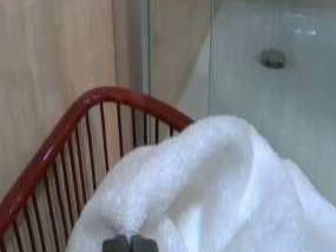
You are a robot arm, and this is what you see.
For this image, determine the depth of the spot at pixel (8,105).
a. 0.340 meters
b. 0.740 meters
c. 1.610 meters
a
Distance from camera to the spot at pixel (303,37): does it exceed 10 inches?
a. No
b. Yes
b
